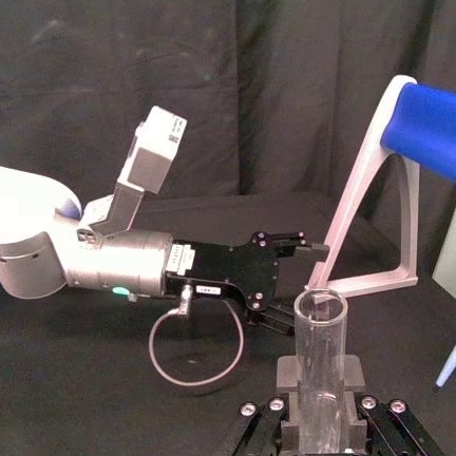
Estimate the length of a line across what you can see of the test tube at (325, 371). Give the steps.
True size ≈ 1.5 cm
Endpoints: (298, 371), (343, 371)
Size in the image = 343 - 298 = 45 px
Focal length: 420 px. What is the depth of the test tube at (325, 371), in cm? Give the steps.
Distance = focal length × true size / size in the image = 420 × 1.5 / 45 = 14.0 cm
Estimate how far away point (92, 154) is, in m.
0.717
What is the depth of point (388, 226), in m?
0.947
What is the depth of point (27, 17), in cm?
59.8
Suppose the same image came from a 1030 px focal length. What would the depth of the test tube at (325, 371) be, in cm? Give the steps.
Distance = focal length × true size / size in the image = 1030 × 1.5 / 45 = 34.3 cm
